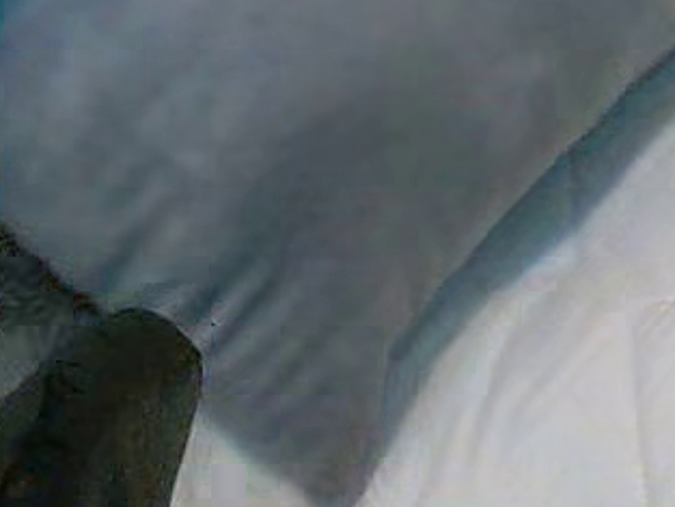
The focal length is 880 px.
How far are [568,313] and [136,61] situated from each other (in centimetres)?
18.7

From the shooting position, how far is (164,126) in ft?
0.90

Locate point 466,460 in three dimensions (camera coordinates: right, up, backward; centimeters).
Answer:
(4.8, -7.8, -32.0)

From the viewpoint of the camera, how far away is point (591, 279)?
350 mm

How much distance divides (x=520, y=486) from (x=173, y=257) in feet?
0.47

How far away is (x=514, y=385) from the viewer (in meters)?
0.33

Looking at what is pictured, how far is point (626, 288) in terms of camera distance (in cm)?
33.9

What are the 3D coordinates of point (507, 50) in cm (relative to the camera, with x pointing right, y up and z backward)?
(6.2, 7.3, -31.3)

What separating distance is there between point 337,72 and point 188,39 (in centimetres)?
4.7

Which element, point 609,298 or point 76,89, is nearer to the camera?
point 76,89

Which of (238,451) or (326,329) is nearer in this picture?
(326,329)

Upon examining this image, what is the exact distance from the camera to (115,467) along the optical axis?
0.08 meters

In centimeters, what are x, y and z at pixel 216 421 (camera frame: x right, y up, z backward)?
(-4.5, -6.4, -33.1)

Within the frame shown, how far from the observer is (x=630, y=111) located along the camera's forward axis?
0.41 m

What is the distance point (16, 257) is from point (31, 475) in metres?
0.34

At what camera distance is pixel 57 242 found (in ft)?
0.99

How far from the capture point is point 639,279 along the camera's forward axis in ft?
1.11

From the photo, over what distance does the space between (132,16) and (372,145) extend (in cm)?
8.4

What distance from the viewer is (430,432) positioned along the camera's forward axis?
335 millimetres

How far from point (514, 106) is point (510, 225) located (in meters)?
0.07
